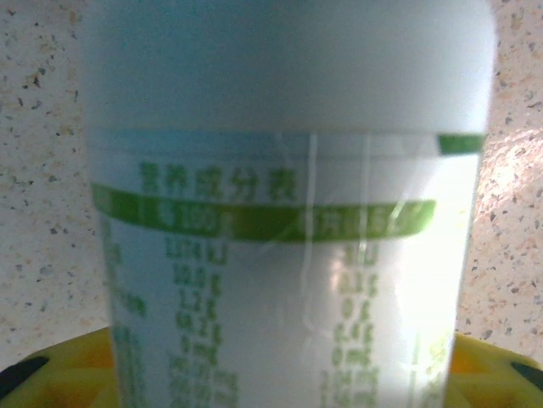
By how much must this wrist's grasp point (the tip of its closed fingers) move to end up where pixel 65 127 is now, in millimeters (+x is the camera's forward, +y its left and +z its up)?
(18, 71, 60)

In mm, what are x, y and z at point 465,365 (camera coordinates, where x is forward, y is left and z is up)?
(67, -40, -33)

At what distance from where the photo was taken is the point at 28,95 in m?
0.109

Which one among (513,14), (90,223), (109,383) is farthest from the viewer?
(90,223)

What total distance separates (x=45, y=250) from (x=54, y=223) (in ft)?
0.039

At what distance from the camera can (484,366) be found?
61mm

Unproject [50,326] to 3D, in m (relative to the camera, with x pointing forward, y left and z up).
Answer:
(0.132, 0.090, -0.050)

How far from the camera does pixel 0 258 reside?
125mm

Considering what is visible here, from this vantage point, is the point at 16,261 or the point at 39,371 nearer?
the point at 39,371

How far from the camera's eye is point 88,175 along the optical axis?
0.379 feet

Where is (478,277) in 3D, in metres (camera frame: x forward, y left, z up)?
(0.122, -0.077, -0.028)

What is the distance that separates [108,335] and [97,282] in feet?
0.208

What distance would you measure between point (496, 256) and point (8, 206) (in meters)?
0.179

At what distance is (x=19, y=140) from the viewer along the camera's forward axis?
0.370 feet

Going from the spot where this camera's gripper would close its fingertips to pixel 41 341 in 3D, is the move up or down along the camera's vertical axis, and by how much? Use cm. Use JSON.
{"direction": "down", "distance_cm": 2.2}

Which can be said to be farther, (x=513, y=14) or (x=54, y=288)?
(x=54, y=288)

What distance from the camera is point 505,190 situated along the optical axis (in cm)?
11.4

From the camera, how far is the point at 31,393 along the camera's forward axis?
0.176 feet

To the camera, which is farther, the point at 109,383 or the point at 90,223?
the point at 90,223

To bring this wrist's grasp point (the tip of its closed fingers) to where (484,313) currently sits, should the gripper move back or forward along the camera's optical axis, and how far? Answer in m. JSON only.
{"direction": "forward", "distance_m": 0.032}

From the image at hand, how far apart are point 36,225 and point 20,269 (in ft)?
0.066

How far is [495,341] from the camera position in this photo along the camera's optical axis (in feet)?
0.422

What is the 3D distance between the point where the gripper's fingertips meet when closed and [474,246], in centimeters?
7.9

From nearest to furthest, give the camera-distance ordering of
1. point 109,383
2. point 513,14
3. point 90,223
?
point 109,383 < point 513,14 < point 90,223

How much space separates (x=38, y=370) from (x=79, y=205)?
0.072 metres

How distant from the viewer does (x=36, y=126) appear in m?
0.111
